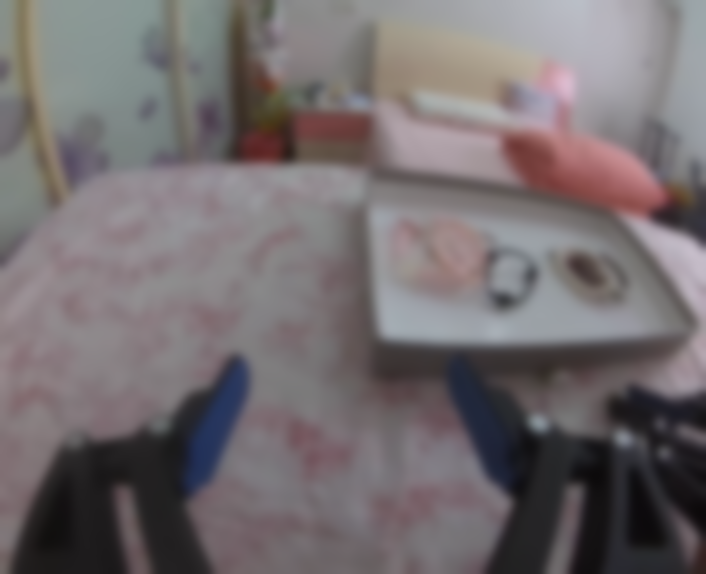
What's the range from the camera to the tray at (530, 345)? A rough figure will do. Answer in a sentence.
The distance from the camera to the tray at (530, 345) comes out to 6 inches.
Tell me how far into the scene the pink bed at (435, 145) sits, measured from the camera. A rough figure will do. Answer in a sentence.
The z-distance from the camera to the pink bed at (435, 145) is 51 inches.
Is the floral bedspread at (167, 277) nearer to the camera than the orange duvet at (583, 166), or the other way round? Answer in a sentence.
When the orange duvet at (583, 166) and the floral bedspread at (167, 277) are compared by distance to the camera, the closer is the floral bedspread.
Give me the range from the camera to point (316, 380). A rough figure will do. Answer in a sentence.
From the lens, point (316, 380) is about 7 inches away.
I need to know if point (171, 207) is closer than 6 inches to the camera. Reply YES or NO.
NO
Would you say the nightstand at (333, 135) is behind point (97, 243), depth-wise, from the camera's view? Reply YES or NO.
YES
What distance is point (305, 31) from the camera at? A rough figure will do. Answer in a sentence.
Point (305, 31) has a depth from the camera of 60 inches.
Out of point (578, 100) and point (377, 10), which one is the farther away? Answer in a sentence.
Of the pair point (578, 100) and point (377, 10), the one farther out is point (578, 100).
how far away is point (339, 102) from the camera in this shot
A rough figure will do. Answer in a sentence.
The picture puts point (339, 102) at a depth of 66 inches.
